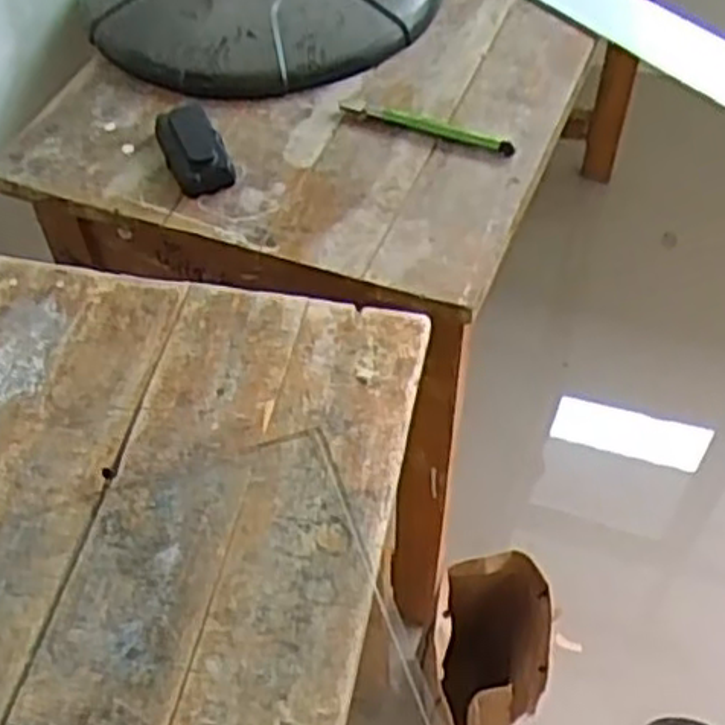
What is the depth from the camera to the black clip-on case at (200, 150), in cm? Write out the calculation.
Edges: (175, 106), (214, 194)
True size across the line of sight: about 9.0 cm
Size in the image = sqrt((214 - 175)^2 + (194 - 106)^2) = 96 px
Focal length: about 930 px
Depth = focal length * true size / size in the image = 930 * 9.0 / 96 = 87.2 cm
